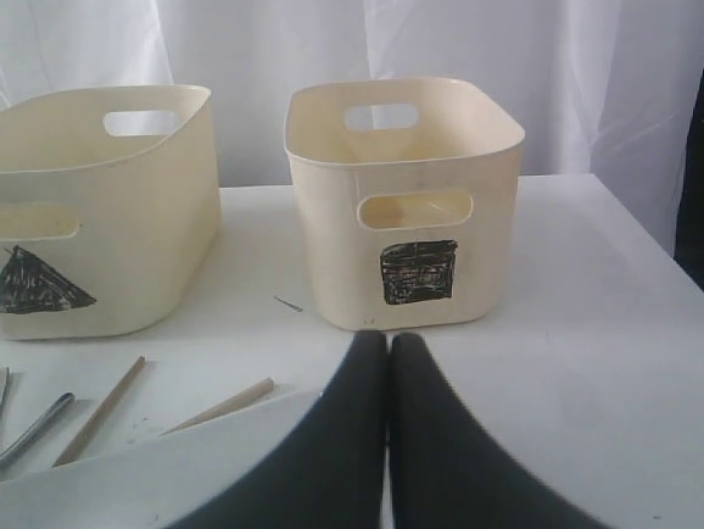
Which way must you shift to be aligned with the square bin seen at column 408, row 188: left or right? Use a full sentence.
Answer:
The square bin seen at column 408, row 188 is positioned to the gripper's right.
The triangle bin seen at column 110, row 224 — left of the gripper or not?
Answer:
Yes.
What's the approach-axis offset to the triangle bin seen at column 110, row 224 from the fingertips? No need to be exact. Use a full sentence.
Answer:
To be level with the triangle bin seen at column 110, row 224, the gripper must still advance 11 inches.
